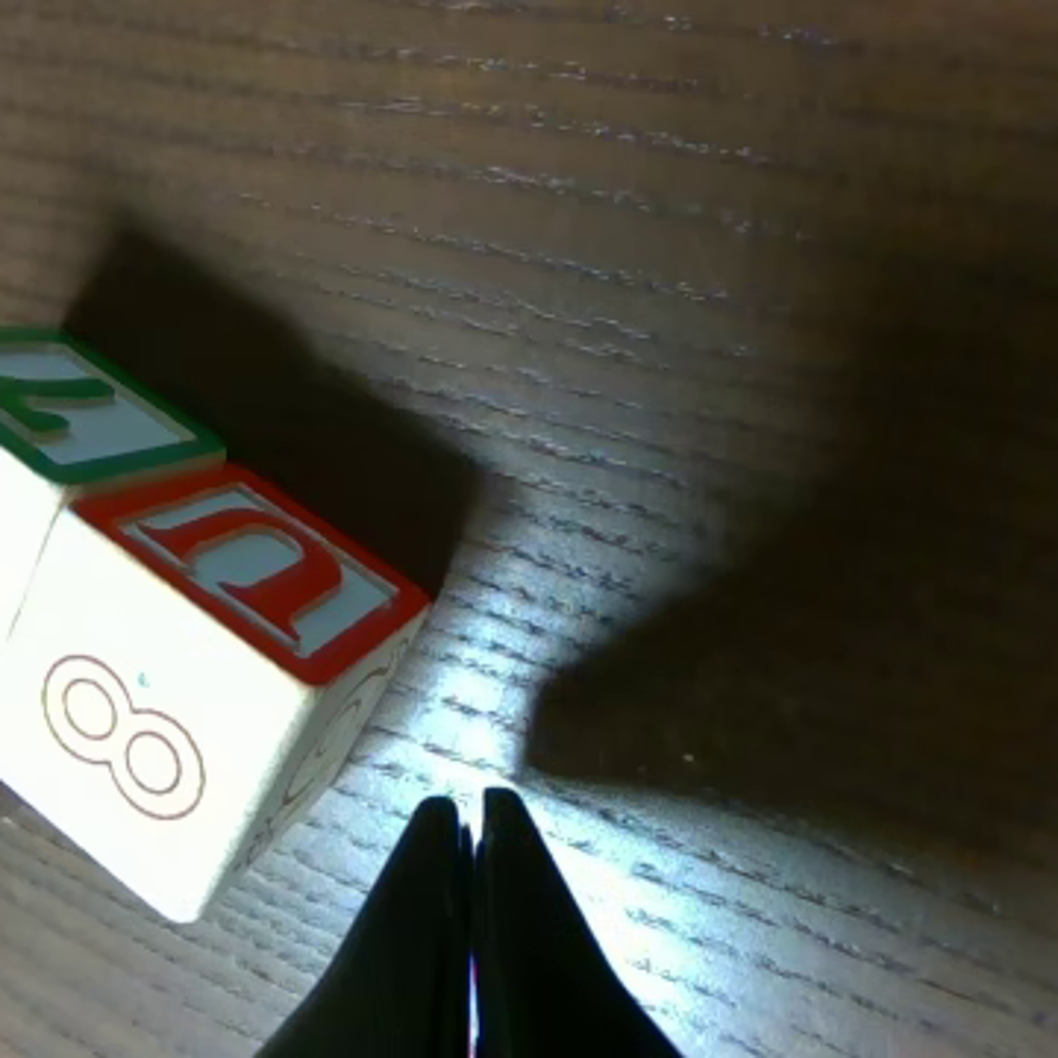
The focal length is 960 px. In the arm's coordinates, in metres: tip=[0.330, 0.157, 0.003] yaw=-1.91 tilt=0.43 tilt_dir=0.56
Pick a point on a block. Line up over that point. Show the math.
Block: pixel (216, 621)
Where the gripper would land: (497, 810)
Error right in the picture ≈ -0.016 m
Error up in the picture ≈ 0.028 m
Picture right, in the arm's axes = (cos(yaw), sin(yaw)) = (cos(-1.91), sin(-1.91)) = (-0.333, -0.943)
Picture up, in the arm's axes = (-sin(yaw), cos(yaw)) = (0.943, -0.333)
Move = error right × picture right + error up × picture up = -0.016 × (-0.333, -0.943) + 0.028 × (0.943, -0.333) = (0.032, 0.006) m
Target = tip + move = (0.330, 0.157) + (0.032, 0.006) = (0.362, 0.163) m
Length of the move = √(0.032² + 0.006²) = 0.033 m
Lined up already (within 0.02 m)? 0.033 ≥ 0.02, so no
